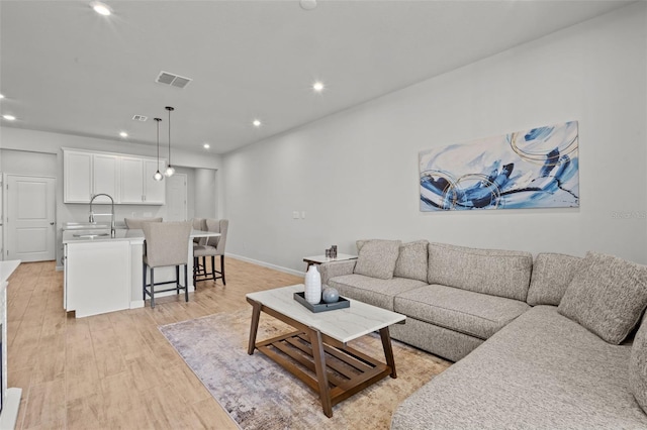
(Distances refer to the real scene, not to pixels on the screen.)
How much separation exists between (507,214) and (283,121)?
12.1 ft

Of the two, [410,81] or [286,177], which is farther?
[286,177]

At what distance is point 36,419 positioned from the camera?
67.2 inches

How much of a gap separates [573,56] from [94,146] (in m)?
7.78

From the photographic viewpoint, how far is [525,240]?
284 centimetres

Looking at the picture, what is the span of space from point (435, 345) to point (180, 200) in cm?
789

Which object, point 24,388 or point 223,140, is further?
point 223,140

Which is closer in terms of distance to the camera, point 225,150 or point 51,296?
point 51,296

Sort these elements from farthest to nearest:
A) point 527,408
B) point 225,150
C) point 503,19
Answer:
point 225,150 → point 503,19 → point 527,408

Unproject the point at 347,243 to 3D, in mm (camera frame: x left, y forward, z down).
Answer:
(-351, 4559, 425)

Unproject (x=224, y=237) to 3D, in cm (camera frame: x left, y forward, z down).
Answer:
(155, 487, 36)

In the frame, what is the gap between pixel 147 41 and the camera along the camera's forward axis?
279cm

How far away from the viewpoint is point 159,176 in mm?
5488

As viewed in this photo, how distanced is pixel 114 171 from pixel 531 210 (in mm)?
7180

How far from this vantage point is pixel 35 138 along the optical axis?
5812 mm

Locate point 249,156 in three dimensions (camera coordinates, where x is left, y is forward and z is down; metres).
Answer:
(1.68, 6.96, -1.31)

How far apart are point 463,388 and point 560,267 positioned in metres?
1.69

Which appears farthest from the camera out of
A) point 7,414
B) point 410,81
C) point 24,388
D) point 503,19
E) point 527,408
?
point 410,81

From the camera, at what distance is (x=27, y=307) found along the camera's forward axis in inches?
144

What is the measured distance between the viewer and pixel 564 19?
250cm

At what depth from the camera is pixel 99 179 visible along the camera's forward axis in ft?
20.3

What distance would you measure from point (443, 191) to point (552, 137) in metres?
1.06

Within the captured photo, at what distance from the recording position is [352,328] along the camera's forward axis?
1.78 metres
